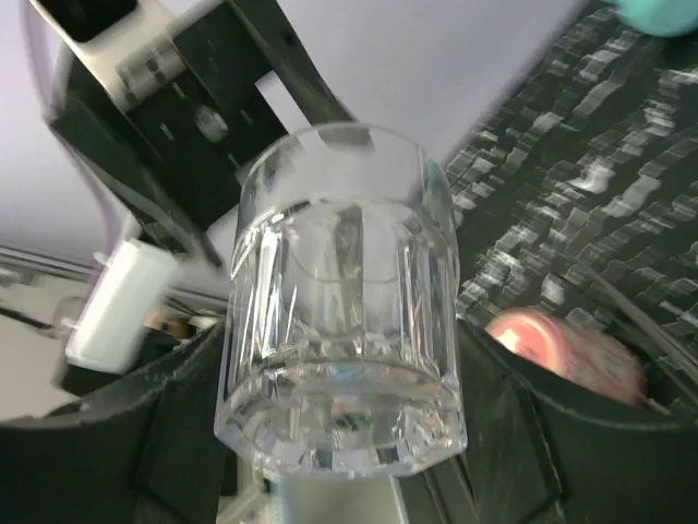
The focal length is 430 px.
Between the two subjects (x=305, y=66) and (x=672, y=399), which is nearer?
(x=305, y=66)

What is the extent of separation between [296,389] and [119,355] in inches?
16.78

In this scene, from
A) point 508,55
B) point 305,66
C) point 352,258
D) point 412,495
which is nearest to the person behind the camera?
point 352,258

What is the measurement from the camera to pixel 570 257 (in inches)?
19.10

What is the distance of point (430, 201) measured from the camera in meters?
0.13

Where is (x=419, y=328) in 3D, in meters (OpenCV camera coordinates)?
(0.017, 0.015, 0.108)

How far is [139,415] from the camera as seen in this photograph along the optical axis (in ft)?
0.22

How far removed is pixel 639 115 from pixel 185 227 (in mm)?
491

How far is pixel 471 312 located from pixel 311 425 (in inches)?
20.22

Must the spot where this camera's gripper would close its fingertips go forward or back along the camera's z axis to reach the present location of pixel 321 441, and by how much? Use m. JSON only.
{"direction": "back", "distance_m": 0.041}

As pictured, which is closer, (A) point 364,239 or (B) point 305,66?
(A) point 364,239

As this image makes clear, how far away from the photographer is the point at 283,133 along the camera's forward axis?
0.907ft

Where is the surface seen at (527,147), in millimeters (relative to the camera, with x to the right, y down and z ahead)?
(237, -162, 580)

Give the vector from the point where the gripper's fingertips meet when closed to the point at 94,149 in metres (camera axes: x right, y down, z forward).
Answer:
(-0.131, -0.079, 0.067)

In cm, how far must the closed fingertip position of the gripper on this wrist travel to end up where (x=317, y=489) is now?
73.6

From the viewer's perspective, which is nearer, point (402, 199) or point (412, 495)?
point (402, 199)

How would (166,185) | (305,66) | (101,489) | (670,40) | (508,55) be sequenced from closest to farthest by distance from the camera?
(101,489) < (305,66) < (166,185) < (670,40) < (508,55)

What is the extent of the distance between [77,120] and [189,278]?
0.66m

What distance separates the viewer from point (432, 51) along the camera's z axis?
2.045 ft

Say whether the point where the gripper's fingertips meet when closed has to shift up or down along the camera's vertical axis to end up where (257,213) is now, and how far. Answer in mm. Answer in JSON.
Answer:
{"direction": "up", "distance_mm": 35}

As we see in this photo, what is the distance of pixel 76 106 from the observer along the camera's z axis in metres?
0.21

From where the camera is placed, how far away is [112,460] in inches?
2.38

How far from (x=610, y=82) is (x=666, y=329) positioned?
0.980ft

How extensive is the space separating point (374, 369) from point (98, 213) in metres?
0.76

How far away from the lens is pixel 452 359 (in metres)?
0.11

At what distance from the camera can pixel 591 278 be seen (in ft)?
1.50

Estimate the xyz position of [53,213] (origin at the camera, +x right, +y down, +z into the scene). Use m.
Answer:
(-0.494, -0.088, 0.697)
